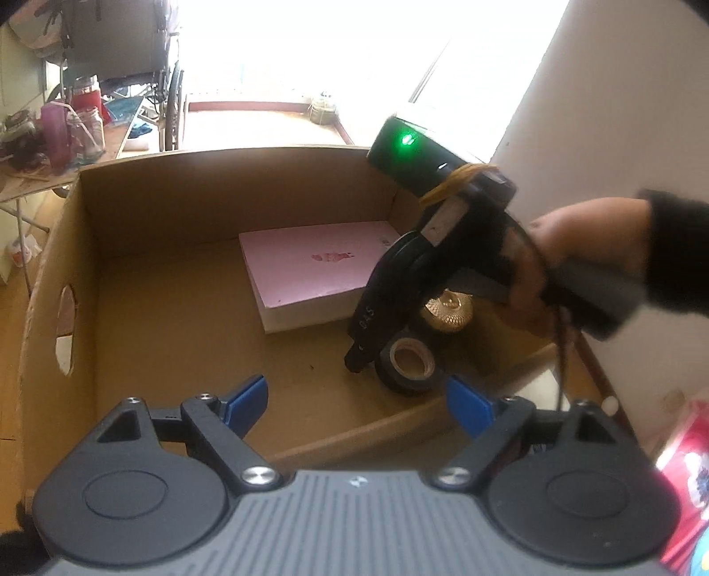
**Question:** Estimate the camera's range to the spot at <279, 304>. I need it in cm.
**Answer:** 28.8

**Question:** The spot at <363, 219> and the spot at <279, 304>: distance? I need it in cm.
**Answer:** 19.4

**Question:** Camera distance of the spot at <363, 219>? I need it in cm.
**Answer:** 42.8

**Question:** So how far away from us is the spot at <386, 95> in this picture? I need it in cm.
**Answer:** 146.0

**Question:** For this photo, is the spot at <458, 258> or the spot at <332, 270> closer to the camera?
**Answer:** spot at <458, 258>

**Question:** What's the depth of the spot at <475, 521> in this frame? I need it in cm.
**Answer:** 4.6

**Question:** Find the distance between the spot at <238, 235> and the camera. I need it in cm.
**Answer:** 36.9

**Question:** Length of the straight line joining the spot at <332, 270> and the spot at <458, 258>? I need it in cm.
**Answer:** 17.7

